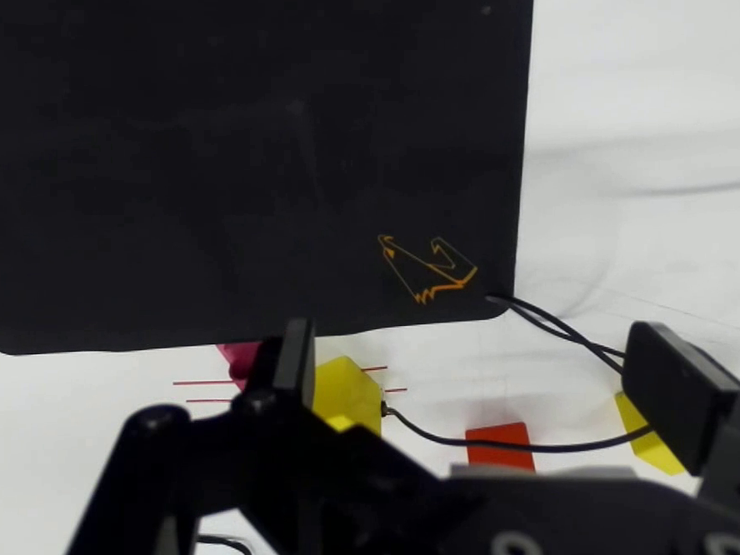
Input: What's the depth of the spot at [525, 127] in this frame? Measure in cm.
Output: 30.2 centimeters, roughly.
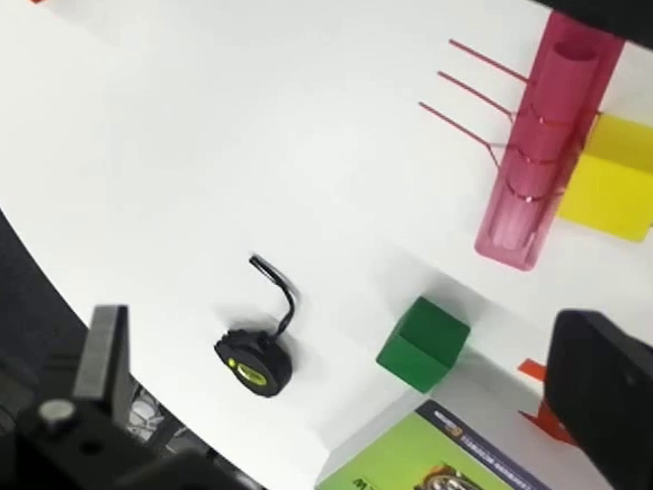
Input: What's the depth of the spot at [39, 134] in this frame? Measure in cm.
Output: 87.7 centimeters, roughly.
